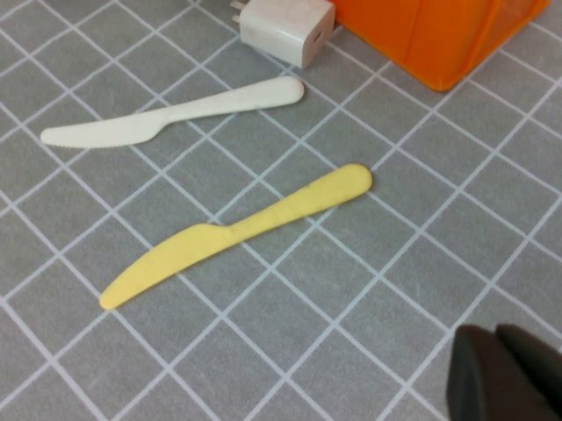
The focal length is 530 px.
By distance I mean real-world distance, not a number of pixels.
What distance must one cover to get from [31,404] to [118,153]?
0.526 feet

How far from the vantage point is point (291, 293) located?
30.7 centimetres

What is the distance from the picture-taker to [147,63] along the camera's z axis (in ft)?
1.277

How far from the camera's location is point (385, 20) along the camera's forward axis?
36.8 cm

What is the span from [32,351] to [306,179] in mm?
188

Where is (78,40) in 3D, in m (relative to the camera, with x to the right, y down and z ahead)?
(-0.149, -0.136, 0.400)

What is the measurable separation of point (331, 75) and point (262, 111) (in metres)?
0.059

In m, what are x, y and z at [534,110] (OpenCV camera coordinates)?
(0.174, -0.077, 0.366)

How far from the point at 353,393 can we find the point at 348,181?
128 millimetres

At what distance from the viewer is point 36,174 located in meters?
0.346

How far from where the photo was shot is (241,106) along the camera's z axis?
36.6cm

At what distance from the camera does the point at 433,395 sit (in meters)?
0.280

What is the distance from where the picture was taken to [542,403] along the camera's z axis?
8.4 centimetres

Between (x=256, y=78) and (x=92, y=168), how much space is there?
13.0cm

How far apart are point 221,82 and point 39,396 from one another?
9.08 inches

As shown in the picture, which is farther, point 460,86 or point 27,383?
point 460,86

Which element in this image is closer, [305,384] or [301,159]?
[305,384]

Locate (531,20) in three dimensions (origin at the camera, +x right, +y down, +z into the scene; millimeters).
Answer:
(191, -153, 405)

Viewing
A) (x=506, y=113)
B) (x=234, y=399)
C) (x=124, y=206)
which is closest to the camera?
(x=234, y=399)

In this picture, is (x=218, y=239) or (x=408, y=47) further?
(x=408, y=47)

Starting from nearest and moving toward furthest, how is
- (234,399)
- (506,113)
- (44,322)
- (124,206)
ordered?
(234,399) → (44,322) → (124,206) → (506,113)

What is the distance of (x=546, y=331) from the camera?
0.295 meters

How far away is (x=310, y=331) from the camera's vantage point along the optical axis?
0.296 m
